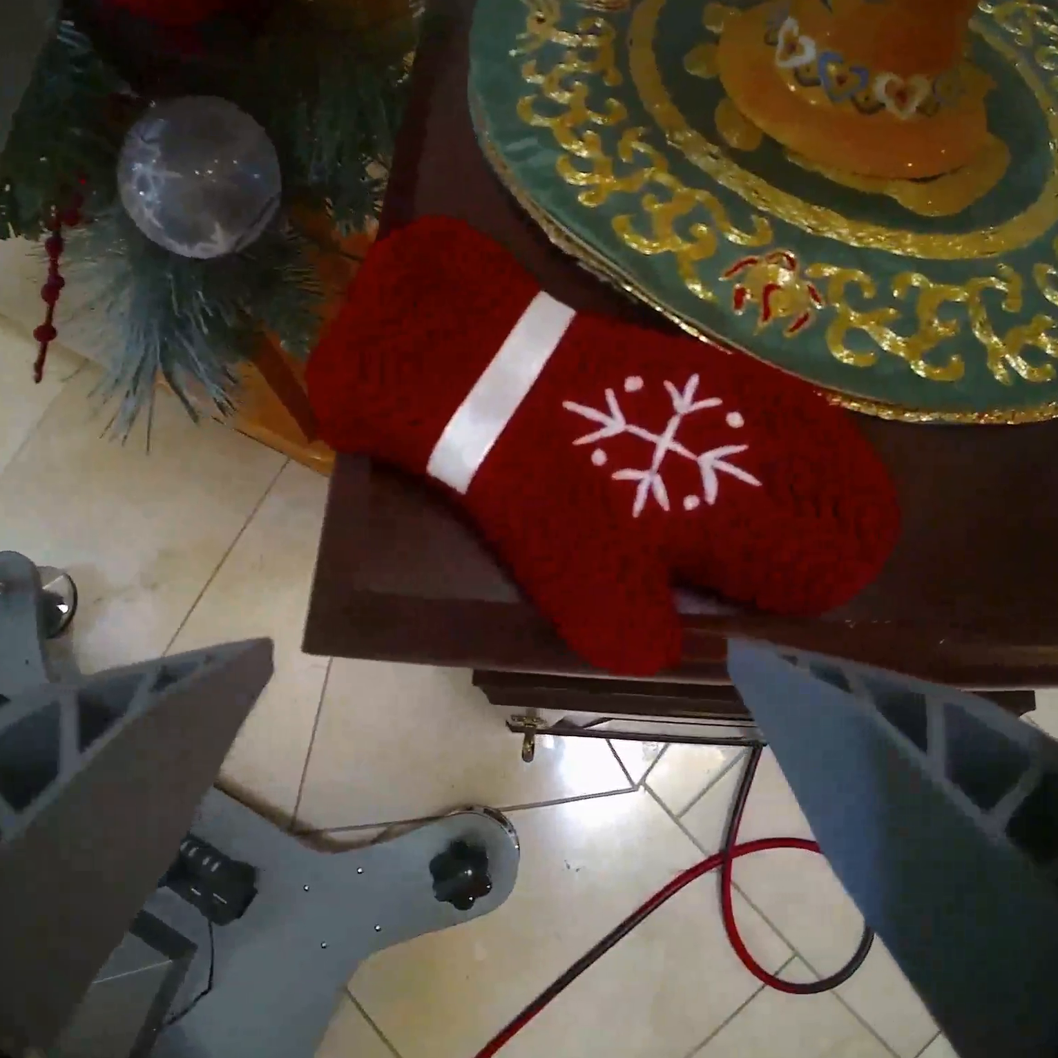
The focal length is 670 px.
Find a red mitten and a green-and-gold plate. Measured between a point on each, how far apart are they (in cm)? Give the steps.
Red mitten: pixel (619, 456), depth ≈ 13.4 cm
Green-and-gold plate: pixel (1024, 284), depth ≈ 16.6 cm
Offset in the image plane ≈ 12.9 cm
Depth offset = 16.6 - 13.4 = 3.2 cm
Straight-line distance = sqrt(offset in the image plane^2 + depth offset^2) = sqrt(12.9^2 + 3.2^2) = 13.3 cm
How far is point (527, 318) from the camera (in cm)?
14.5
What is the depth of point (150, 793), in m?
0.07
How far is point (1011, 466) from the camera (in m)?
0.15
